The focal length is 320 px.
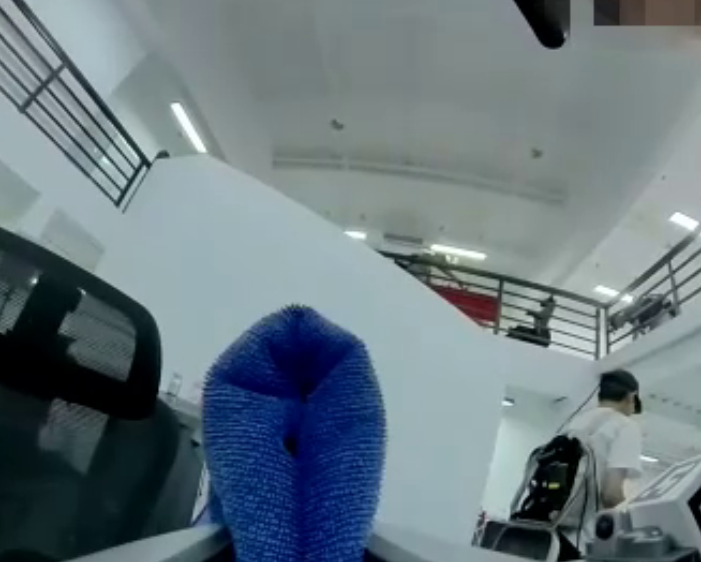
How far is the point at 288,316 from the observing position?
108 mm

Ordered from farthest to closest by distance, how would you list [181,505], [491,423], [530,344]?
[530,344], [491,423], [181,505]

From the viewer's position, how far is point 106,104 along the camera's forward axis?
2961 millimetres

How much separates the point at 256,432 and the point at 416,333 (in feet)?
7.566

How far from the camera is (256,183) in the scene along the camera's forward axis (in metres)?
3.145

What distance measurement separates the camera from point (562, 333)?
4201mm

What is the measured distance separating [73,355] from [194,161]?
12.378ft

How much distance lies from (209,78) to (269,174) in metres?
2.418

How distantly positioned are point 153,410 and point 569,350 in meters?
4.968

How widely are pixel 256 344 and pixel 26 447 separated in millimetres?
429

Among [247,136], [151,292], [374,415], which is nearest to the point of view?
[374,415]

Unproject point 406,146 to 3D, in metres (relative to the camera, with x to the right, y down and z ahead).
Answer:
(0.936, -2.205, 5.424)

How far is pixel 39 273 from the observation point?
0.303 metres

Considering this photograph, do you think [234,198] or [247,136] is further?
[247,136]

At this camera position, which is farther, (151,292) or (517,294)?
(517,294)

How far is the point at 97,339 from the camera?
0.345 meters

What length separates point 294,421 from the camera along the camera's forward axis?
90 millimetres

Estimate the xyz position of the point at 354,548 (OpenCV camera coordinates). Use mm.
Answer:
(4, 73, 71)

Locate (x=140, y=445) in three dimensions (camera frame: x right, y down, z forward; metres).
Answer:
(-0.313, 0.236, 0.372)

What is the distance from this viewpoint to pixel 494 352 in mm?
2218

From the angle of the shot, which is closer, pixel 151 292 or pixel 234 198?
pixel 151 292

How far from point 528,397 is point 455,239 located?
351.4cm

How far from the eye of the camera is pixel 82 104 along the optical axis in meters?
2.662
